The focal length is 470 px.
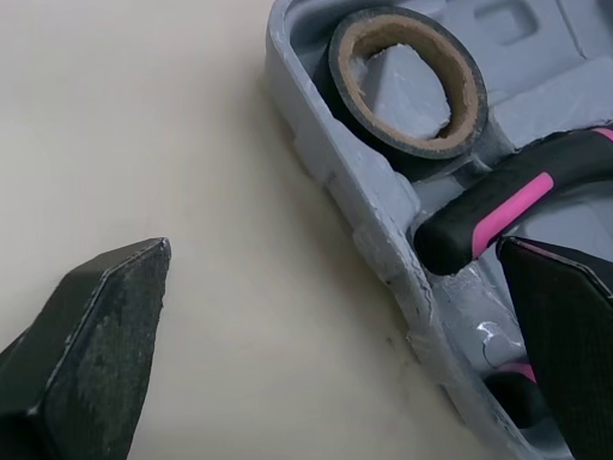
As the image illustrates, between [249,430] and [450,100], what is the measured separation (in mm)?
91

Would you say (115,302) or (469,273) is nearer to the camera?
(115,302)

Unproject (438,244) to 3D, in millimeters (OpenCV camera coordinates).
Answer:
(27, 3, 94)

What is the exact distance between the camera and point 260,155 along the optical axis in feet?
0.368

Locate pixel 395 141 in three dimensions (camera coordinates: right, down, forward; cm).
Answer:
(2.0, -1.9, 10.3)

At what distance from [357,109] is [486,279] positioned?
1.93 inches

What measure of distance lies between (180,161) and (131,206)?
1.5 cm

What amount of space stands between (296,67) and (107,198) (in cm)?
5.1

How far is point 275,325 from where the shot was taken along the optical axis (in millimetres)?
103

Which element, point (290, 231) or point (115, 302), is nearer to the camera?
point (115, 302)

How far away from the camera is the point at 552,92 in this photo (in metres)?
0.128

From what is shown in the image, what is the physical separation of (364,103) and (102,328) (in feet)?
0.234

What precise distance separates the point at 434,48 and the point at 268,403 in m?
0.092

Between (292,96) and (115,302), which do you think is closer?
(115,302)

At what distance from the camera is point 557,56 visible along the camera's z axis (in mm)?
138

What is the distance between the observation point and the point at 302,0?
10.7 cm

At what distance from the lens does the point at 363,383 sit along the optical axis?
0.103m

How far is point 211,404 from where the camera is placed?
3.80 inches

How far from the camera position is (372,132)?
102mm

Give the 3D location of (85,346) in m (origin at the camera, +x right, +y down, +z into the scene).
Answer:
(-0.029, 0.015, 0.063)

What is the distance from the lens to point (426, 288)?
0.093m
